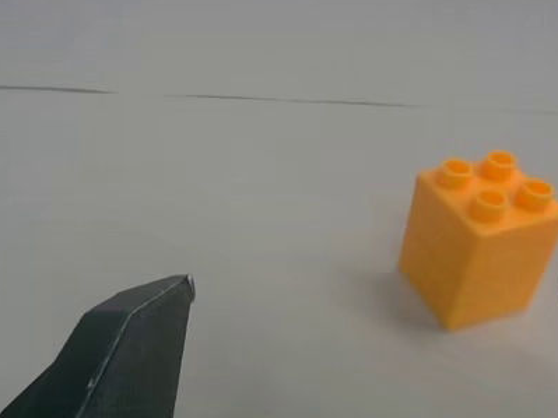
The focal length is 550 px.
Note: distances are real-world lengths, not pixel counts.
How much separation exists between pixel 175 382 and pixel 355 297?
0.08 metres

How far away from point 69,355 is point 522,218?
112mm

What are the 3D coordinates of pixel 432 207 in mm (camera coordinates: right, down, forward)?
(42, 0, 147)

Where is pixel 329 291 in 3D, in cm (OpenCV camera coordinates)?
(1.5, 2.4, 16.1)

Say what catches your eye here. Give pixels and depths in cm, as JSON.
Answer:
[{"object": "orange-yellow cube", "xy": [484, 239], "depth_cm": 13.2}]

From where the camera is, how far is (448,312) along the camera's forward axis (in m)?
0.15

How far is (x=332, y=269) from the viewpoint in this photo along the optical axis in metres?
0.17

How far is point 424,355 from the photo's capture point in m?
0.14

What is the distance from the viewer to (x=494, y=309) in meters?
0.15

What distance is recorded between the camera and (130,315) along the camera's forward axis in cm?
7.4

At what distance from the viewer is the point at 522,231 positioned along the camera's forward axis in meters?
0.14

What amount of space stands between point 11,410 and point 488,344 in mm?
123

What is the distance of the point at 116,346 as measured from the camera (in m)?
0.07

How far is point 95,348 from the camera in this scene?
67 mm

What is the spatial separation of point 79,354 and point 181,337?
29mm
